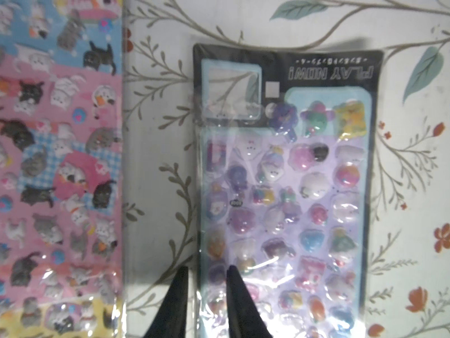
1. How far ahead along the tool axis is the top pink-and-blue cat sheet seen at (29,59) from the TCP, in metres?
approximately 0.028 metres
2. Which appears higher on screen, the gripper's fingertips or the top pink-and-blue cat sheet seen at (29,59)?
the top pink-and-blue cat sheet seen at (29,59)
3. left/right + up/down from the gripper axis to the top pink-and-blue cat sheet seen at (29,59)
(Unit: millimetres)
74 millimetres to the left, then 91 millimetres up
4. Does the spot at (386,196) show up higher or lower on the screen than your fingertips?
higher
